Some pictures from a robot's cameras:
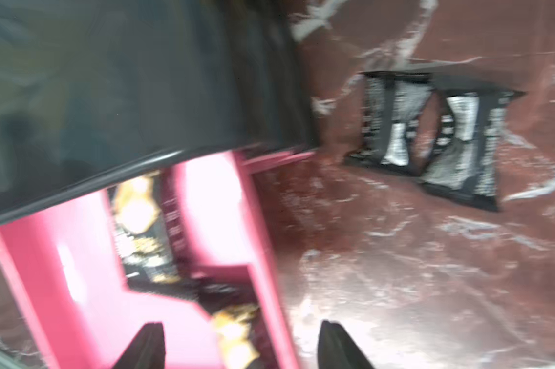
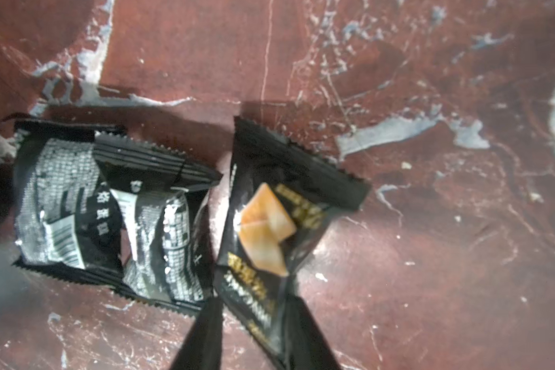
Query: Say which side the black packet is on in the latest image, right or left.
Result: left
